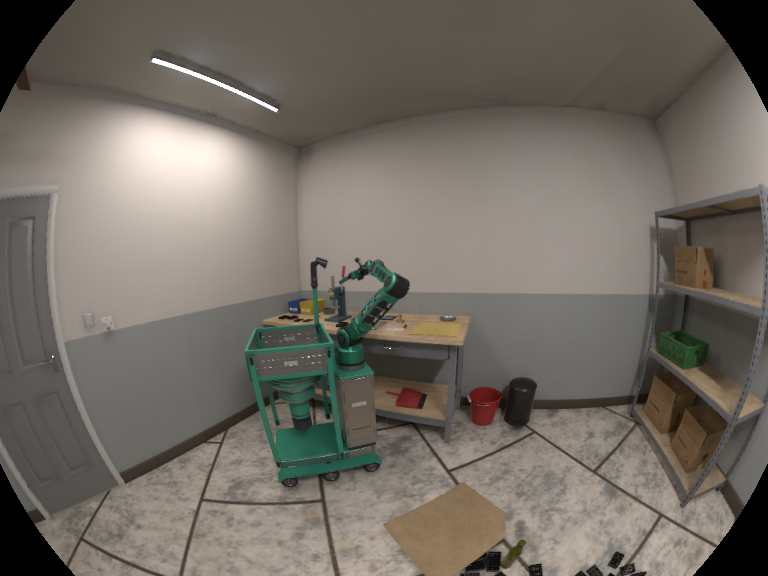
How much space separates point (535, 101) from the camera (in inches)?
59.87

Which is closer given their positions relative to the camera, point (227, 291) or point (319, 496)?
point (319, 496)

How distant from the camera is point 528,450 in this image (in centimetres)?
141.2

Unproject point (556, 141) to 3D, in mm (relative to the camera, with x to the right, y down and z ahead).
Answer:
(1484, -1261, 1579)

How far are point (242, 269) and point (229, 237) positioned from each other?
0.318 metres

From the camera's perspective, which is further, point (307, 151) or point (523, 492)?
point (307, 151)

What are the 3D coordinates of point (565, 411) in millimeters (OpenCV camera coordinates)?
(1688, 1148, 1748)

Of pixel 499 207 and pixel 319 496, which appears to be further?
pixel 499 207

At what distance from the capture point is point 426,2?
2.305 feet

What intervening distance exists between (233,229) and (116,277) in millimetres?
1123

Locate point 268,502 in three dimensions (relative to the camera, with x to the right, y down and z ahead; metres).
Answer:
(-0.715, 1.329, 1.062)

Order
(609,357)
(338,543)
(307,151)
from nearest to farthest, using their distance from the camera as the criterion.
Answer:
(338,543), (609,357), (307,151)

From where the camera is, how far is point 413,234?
2.221 meters

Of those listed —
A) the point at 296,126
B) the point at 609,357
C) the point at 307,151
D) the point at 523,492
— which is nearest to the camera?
the point at 523,492

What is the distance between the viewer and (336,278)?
2603 millimetres

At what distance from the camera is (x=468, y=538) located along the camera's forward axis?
2.619ft

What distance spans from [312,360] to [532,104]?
2.649m

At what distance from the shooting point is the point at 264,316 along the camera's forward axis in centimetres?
230.7

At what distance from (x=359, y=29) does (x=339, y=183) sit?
162.0cm

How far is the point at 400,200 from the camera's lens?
2227 mm

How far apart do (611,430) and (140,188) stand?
4074 millimetres

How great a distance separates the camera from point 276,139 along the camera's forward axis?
7.441ft

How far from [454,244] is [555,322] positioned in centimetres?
111.5
